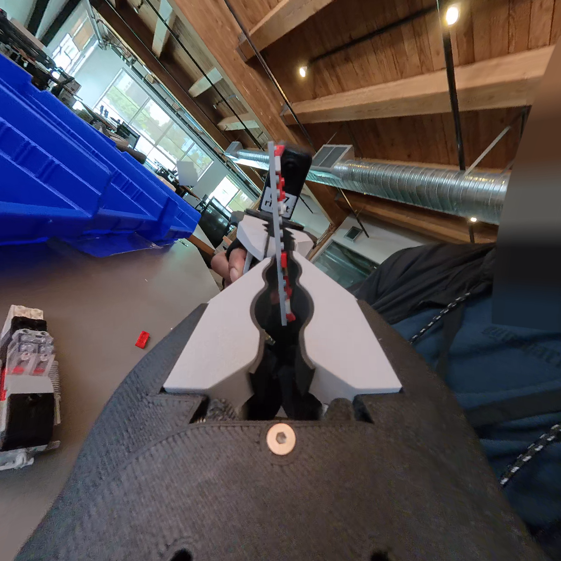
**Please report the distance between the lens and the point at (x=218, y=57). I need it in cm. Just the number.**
391.5

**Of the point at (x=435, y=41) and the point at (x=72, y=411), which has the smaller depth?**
point at (x=72, y=411)

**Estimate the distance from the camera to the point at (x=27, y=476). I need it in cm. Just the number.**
10.8

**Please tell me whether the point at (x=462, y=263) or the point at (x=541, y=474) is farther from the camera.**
point at (x=462, y=263)

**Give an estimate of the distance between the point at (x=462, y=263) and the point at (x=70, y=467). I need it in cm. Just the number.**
44.1

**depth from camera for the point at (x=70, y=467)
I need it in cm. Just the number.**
12.1

